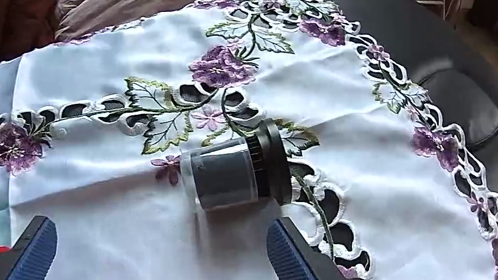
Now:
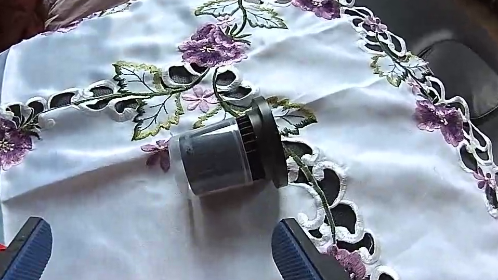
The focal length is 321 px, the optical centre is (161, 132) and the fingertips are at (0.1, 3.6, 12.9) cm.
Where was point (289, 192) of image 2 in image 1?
[292, 210]
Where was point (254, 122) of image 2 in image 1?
[262, 143]
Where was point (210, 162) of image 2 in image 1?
[220, 179]
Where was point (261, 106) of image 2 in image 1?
[270, 127]
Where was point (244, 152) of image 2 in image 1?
[252, 171]
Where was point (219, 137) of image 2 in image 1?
[229, 156]
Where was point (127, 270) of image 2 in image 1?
[133, 277]
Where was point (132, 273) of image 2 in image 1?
out of view
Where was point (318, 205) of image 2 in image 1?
[318, 223]
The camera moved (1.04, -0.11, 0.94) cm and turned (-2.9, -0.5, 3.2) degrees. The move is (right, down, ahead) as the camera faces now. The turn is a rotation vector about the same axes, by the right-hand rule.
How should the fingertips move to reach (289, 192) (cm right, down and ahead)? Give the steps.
Same point in image 1: (292, 210)
Lens distortion: too large to triangulate
Estimated depth ~ 20.0 cm
Right of the camera ~ 8.6 cm
Down from the camera ~ 4.0 cm
From the fingertips = (right, down, depth) - fingertips = (8.6, 4.0, 20.0) - (0.1, 3.6, 12.9) = (8.5, 0.4, 7.1) cm
Between the fingers? no
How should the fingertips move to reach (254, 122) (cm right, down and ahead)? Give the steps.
Same point in image 1: (262, 143)
Lens distortion: too large to triangulate
Estimated depth ~ 17.7 cm
Right of the camera ~ 5.3 cm
Down from the camera ~ -0.6 cm
From the fingertips = (right, down, depth) - fingertips = (5.3, -0.6, 17.7) - (0.1, 3.6, 12.9) = (5.2, -4.2, 4.8) cm
Between the fingers? no
